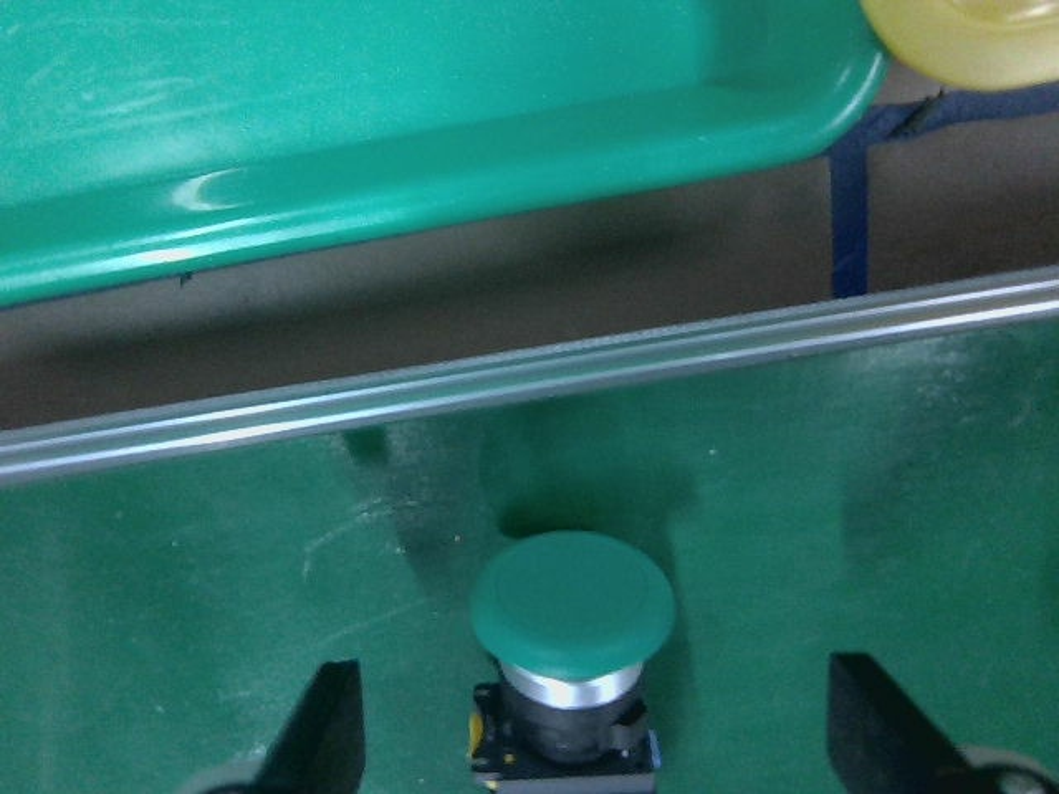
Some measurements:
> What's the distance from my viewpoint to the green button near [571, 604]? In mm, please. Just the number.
151
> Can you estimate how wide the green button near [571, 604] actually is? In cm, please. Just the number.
4.0
